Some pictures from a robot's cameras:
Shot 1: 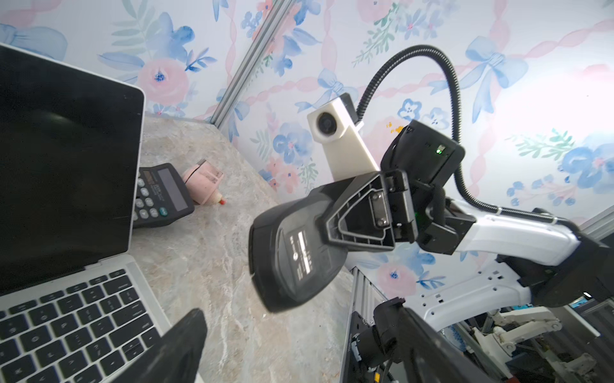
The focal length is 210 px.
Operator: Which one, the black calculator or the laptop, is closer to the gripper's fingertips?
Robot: The laptop.
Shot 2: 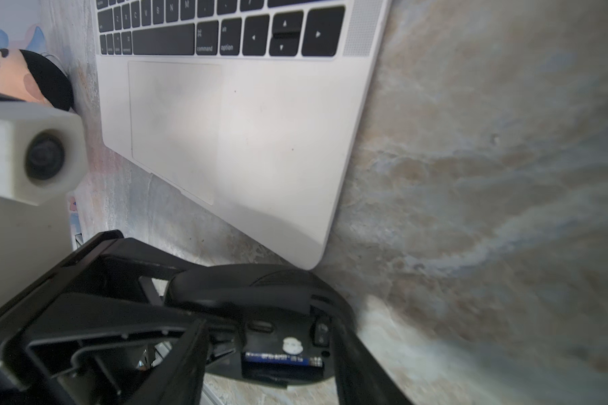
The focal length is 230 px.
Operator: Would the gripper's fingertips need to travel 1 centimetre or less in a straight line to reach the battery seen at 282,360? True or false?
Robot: False.
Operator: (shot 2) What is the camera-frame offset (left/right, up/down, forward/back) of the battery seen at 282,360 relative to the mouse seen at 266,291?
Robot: Right: 0.8 centimetres / down: 3.6 centimetres / forward: 0.9 centimetres.
